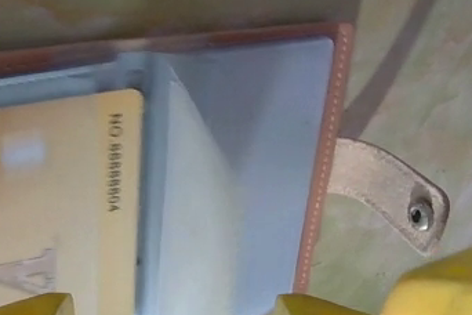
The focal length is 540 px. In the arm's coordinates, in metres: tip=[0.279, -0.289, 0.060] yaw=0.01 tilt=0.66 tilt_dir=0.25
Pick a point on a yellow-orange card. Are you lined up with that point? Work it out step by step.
Yellow-orange card: at (2, 214)
Where the gripper would land, going straight down: (79, 204)
Offset right in the image ~ -0.018 m
Offset up in the image ~ 0.002 m
Image right, in the arm's axes = (cos(yaw), sin(yaw)) = (cos(0.01), sin(0.01)) = (1.000, 0.010)
Image up, in the arm's axes = (-sin(yaw), cos(yaw)) = (-0.010, 1.000)
Move = offset right * image right + offset up * image up = -0.018 * (1.000, 0.010) + 0.002 * (-0.010, 1.000) = (-0.018, 0.002) m
Goal = tip + move = (0.279, -0.289) + (-0.018, 0.002) = (0.261, -0.287) m
Distance to move = sqrt((-0.018)**2 + 0.002**2) = 0.018 m
Lined up (within 0.02 m)? 0.018 < 0.02, so yes
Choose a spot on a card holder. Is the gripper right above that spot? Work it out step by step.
Card holder: at (326, 145)
Where the gripper would land, going straight down: (79, 204)
Offset right in the image ~ 0.093 m
Offset up in the image ~ -0.011 m (measured parallel to the ground, though from here the point appears above the landing spot)
Image right, in the arm's axes = (cos(yaw), sin(yaw)) = (cos(0.01), sin(0.01)) = (1.000, 0.010)
Image up, in the arm's axes = (-sin(yaw), cos(yaw)) = (-0.010, 1.000)
Move = offset right * image right + offset up * image up = 0.093 * (1.000, 0.010) + (-0.011) * (-0.010, 1.000) = (0.093, -0.010) m
Goal = tip + move = (0.279, -0.289) + (0.093, -0.010) = (0.372, -0.299) m
Distance to move = sqrt(0.093**2 + (-0.010)**2) = 0.094 m
Lined up (within 0.02 m)? 0.094 >= 0.02, so no
